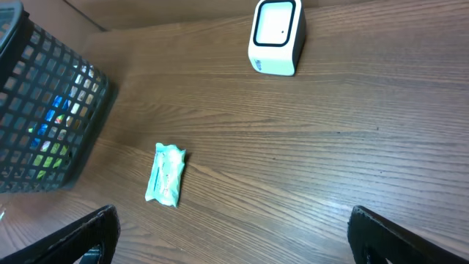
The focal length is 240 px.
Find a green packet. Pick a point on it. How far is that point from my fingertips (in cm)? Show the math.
Where the fingertips would meet: pixel (231, 218), depth ≈ 9.5 cm
Green packet: pixel (168, 162), depth ≈ 48.7 cm
Ahead = object depth - fingertip depth = 48.7 - 9.5 = 39.2 cm
Right of the fingertips ≈ -13.0 cm
Down from the fingertips ≈ 3.0 cm
Straight-line distance = √(ahead² + right² + down²) = √(39.2² + (-13.0)² + 3.0²) = 41.4 cm
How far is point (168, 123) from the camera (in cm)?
57.4
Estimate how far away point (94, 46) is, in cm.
87.2
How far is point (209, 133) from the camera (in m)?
0.508
